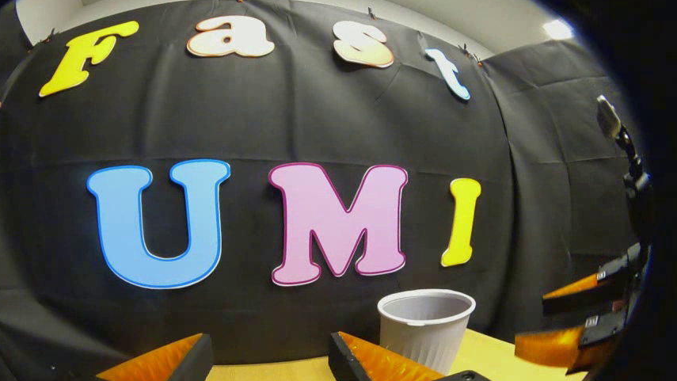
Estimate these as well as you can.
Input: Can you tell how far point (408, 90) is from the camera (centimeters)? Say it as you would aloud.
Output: Sixty-nine centimetres
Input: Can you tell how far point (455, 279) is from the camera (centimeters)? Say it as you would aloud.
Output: Seventy centimetres
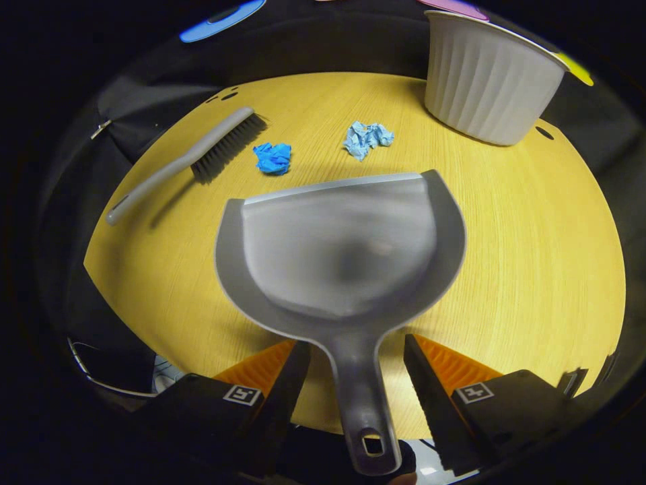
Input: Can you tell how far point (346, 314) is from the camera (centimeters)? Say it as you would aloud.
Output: Sixteen centimetres
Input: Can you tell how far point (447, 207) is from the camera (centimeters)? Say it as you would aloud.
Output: Sixteen centimetres
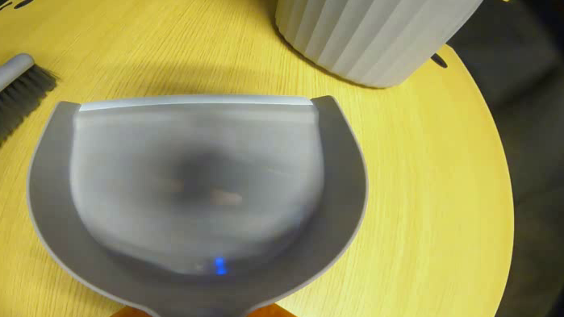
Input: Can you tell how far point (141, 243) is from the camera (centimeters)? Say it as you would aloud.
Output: Thirteen centimetres
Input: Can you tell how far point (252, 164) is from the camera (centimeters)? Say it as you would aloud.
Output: Seventeen centimetres
